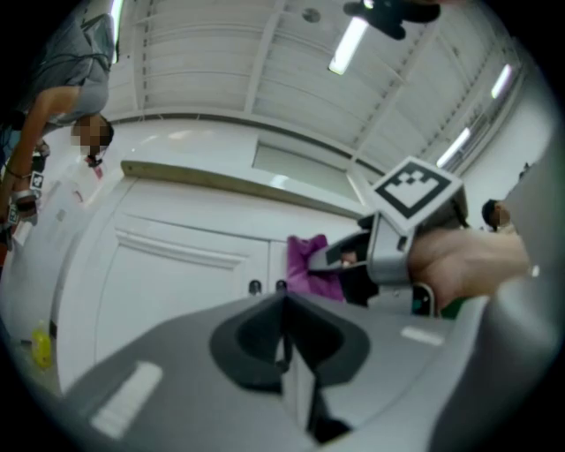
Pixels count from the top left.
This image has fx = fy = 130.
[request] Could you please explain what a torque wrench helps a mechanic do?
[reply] It helps a mechanic tighten a bolt or nut to a specific torque.
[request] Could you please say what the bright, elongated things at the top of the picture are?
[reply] Ceiling lights
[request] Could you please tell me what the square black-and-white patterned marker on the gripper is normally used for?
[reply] It is normally used to let a camera track the position and orientation of the thing it is attached to.
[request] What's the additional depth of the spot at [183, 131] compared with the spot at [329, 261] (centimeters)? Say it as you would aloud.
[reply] One hundred seven centimetres
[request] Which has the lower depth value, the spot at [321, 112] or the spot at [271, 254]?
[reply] The spot at [271, 254]
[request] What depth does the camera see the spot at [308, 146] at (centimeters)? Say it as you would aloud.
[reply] One hundred ninety-five centimetres
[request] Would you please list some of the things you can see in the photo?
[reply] Gripper, marker, purple cloth, white cabinet, people, ceiling lights
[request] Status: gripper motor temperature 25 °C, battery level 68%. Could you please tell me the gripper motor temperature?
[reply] 25 °C
